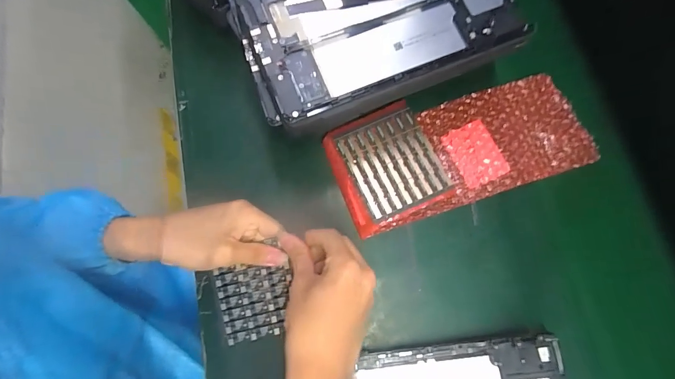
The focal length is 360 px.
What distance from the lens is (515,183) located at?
0.406 meters

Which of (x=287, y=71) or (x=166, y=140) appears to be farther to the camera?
(x=166, y=140)

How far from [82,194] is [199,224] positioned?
11.8cm

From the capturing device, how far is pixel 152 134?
3.782 feet

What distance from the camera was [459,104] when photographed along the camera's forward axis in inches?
17.09

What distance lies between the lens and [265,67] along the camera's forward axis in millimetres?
324

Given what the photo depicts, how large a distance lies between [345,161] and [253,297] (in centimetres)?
17.5

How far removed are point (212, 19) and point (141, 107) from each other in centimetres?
81.4

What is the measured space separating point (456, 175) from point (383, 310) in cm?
17.2

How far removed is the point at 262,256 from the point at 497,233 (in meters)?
0.254

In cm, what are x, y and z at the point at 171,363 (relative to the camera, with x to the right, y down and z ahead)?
(-16.5, 17.2, 35.9)

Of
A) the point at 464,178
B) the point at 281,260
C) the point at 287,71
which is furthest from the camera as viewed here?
the point at 464,178

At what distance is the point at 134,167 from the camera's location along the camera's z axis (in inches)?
44.23

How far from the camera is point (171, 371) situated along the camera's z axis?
0.353 meters

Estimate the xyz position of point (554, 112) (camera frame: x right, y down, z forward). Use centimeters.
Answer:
(26.1, -9.2, 43.5)

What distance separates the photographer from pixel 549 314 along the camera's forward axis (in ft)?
1.195

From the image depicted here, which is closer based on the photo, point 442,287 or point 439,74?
point 439,74

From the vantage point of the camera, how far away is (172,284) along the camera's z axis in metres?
0.489

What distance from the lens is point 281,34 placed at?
33.2 centimetres

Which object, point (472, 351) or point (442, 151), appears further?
point (442, 151)

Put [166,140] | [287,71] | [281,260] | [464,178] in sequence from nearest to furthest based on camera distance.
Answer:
[287,71]
[281,260]
[464,178]
[166,140]

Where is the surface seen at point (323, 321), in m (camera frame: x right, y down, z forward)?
(-0.013, 0.121, 0.334)

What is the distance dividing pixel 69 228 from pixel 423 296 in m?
0.347
